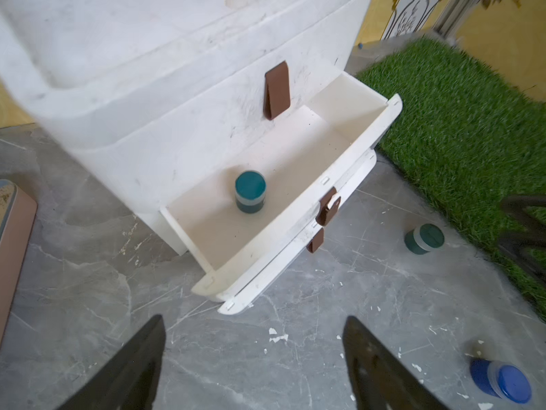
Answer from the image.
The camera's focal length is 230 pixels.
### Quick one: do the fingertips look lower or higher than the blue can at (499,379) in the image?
higher

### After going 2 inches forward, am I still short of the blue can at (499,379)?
yep

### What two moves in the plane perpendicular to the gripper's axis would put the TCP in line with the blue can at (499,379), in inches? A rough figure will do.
right 10 and down 7

